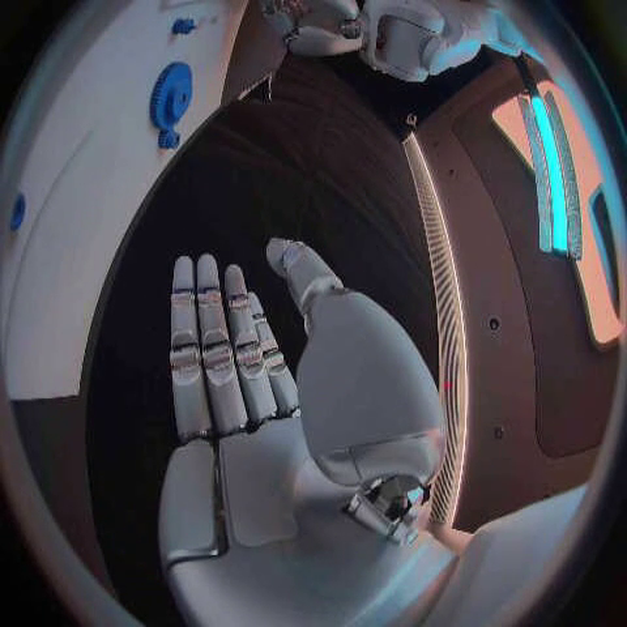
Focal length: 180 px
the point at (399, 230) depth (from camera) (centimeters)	126
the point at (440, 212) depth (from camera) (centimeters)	165
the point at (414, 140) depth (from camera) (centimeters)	200
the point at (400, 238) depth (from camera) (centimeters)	125
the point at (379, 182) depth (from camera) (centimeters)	125
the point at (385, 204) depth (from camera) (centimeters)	122
